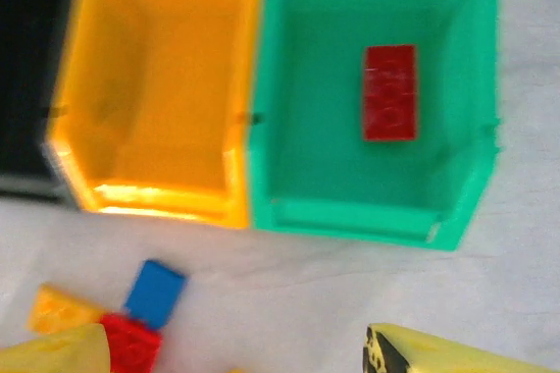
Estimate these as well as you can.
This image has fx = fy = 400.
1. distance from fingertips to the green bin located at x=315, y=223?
about 15.9 cm
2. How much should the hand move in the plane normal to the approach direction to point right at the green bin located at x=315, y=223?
5.0 cm right, 5.1 cm down
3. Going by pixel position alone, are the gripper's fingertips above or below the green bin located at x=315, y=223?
below
